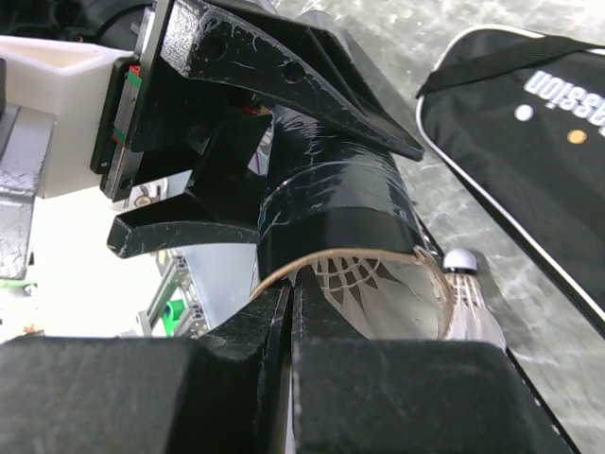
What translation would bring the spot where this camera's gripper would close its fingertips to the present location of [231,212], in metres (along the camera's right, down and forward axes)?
(-0.035, -0.025, 0.041)

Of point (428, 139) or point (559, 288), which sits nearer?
point (559, 288)

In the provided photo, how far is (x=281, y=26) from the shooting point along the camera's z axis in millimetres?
155

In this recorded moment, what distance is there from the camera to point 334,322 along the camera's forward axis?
87 mm

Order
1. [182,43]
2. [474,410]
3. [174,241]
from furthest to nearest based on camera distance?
1. [174,241]
2. [182,43]
3. [474,410]

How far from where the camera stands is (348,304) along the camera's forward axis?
0.147 metres

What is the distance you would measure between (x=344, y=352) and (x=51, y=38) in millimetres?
194

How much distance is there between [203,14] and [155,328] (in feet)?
3.138

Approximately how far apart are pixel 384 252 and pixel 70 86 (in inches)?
4.31

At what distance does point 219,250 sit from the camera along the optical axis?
67.4 centimetres

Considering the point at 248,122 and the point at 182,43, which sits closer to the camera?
the point at 182,43

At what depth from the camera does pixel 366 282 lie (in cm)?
14.8

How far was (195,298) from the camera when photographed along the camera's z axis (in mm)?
765

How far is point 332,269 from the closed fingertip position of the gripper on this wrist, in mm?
17

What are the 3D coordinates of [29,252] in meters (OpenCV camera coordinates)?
(-0.082, 0.008, 0.107)

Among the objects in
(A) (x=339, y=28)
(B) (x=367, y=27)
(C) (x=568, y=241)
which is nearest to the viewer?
(C) (x=568, y=241)

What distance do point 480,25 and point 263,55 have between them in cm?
24.5

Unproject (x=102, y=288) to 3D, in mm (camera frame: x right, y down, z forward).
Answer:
(-1226, 373, 2180)

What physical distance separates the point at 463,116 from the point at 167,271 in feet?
2.322

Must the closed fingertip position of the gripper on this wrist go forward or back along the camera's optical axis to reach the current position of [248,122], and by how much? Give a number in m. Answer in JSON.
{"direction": "forward", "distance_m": 0.045}

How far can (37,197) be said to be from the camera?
0.320 ft

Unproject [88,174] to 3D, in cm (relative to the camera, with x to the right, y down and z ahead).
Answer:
(-8.9, -2.0, 14.7)

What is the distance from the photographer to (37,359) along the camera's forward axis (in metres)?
0.032

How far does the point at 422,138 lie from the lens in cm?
35.9

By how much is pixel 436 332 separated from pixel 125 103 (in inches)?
5.34

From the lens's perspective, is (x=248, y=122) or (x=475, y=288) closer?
(x=248, y=122)

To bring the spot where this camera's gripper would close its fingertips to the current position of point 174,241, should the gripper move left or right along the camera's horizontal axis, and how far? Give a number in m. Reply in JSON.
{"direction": "left", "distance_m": 0.059}
